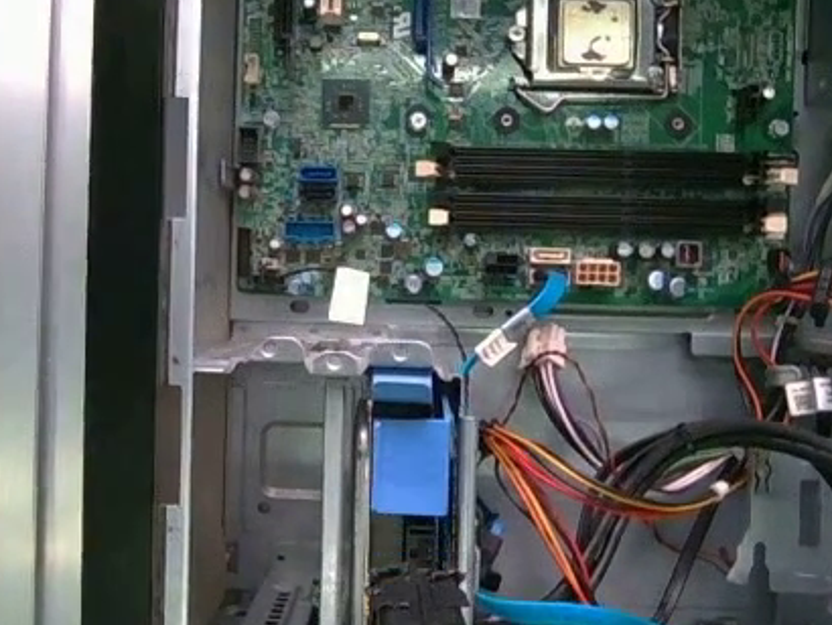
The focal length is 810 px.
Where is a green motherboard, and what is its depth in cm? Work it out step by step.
Pixel: (520, 57)
Edge pixels: (241, 46), (797, 59)
Span in pixels = √((797 − 241)² + (59 − 46)²) = 556 px
Real span ≈ 24.5 cm
Distance = focal length × real span / span in pixels = 810 × 24.5 / 556 = 35.7 cm
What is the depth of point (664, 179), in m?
0.346
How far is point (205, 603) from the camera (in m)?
0.314
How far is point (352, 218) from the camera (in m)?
0.350
